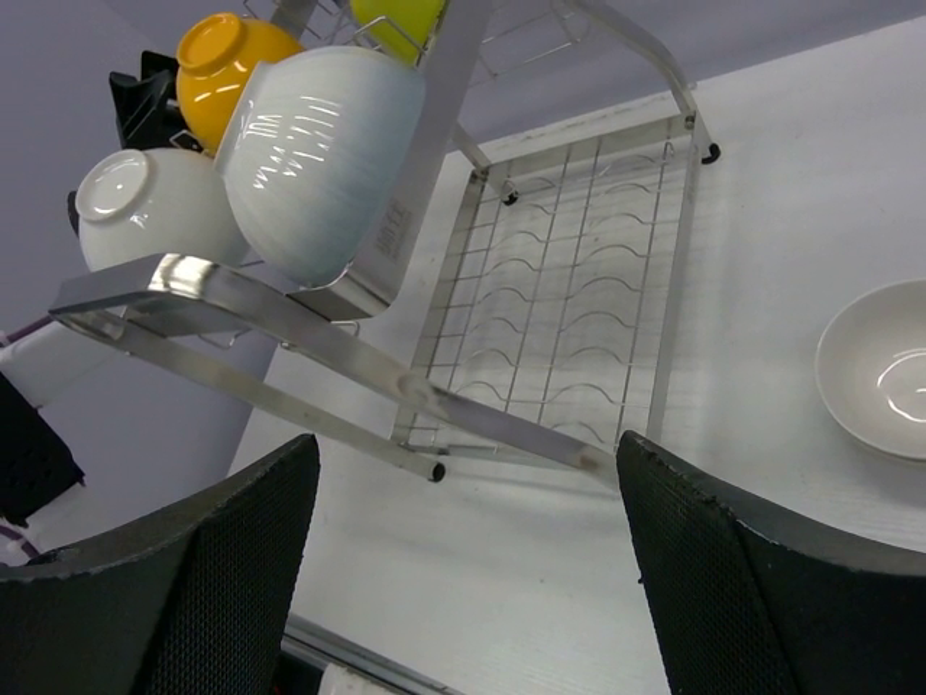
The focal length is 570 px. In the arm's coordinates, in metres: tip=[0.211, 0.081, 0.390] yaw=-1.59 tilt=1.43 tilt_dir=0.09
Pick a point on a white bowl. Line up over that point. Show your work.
White bowl: pixel (873, 346)
Spot straight below the gripper: (774, 588)
Gap right in the picture ≈ 0.109 m
Gap up in the picture ≈ 0.144 m
Picture right, in the arm's axes = (cos(yaw), sin(yaw)) = (cos(-1.59), sin(-1.59)) = (-0.019, -1.000)
Picture up, in the arm's axes = (-sin(yaw), cos(yaw)) = (1.000, -0.019)
Move = gap right × picture right + gap up × picture up = 0.109 × (-0.019, -1.000) + 0.144 × (1.000, -0.019) = (0.142, -0.112) m
Goal = tip + move = (0.211, 0.081) + (0.142, -0.112) = (0.353, -0.031) m
Length of the move = √(0.142² + (-0.112)²) = 0.181 m
Lined up to begin with (within 0.02 m)? 0.181 ≥ 0.02, so no
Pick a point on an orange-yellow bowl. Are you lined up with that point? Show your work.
Orange-yellow bowl: pixel (220, 51)
Spot straight below the gripper: (774, 588)
Gap right in the picture ≈ -0.191 m
Gap up in the picture ≈ 0.309 m
Picture right, in the arm's axes = (cos(yaw), sin(yaw)) = (cos(-1.59), sin(-1.59)) = (-0.019, -1.000)
Picture up, in the arm's axes = (-sin(yaw), cos(yaw)) = (1.000, -0.019)
Move = gap right × picture right + gap up × picture up = -0.191 × (-0.019, -1.000) + 0.309 × (1.000, -0.019) = (0.313, 0.185) m
Goal = tip + move = (0.211, 0.081) + (0.313, 0.185) = (0.524, 0.266) m
Length of the move = √(0.313² + 0.185²) = 0.364 m
Lined up (within 0.02 m)? 0.364 ≥ 0.02, so no
